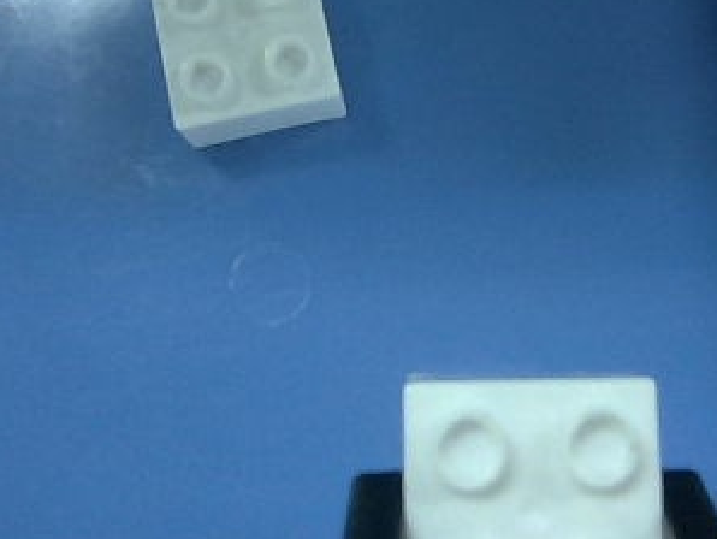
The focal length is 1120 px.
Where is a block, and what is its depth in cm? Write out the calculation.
Position in the image: (530, 475)
Edge pixels: (405, 513), (660, 513)
Apparent size = 660 - 405 = 255 px
Actual size: about 3.2 cm
Depth = focal length * actual size / apparent size = 1120 * 3.2 / 255 = 14.1 cm
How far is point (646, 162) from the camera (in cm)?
23.2
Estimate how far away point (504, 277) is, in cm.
22.7
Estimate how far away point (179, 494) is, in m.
0.219
